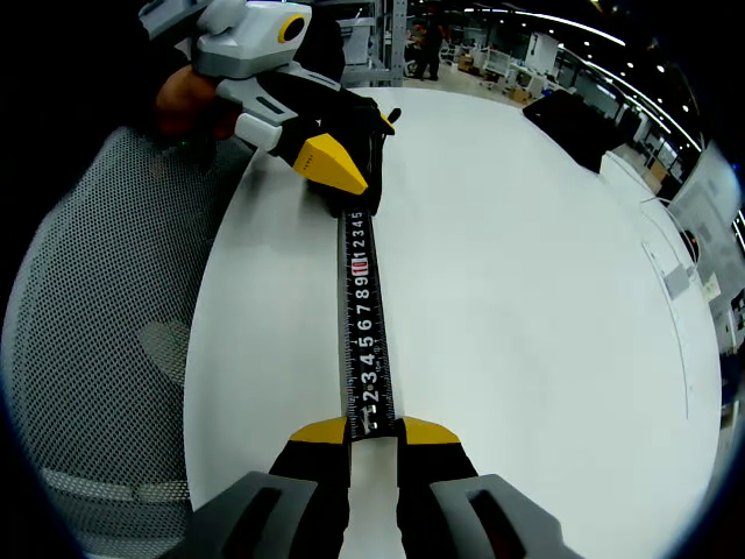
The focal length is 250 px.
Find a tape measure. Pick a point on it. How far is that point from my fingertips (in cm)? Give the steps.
Where the fingertips would meet: pixel (381, 408), depth ≈ 12.5 cm
Tape measure: pixel (370, 414), depth ≈ 10.8 cm
Forward = object depth - fingertip depth = 10.8 - 12.5 = -1.7 cm
Right of the fingertips ≈ -0.6 cm
Down from the fingertips ≈ -0.5 cm
Distance = sqrt(forward^2 + right^2 + down^2) = sqrt((-1.7)^2 + (-0.6)^2 + (-0.5)^2) = 1.9 cm
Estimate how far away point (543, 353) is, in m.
0.141
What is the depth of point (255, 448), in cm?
11.5
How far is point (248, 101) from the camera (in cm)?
11.2
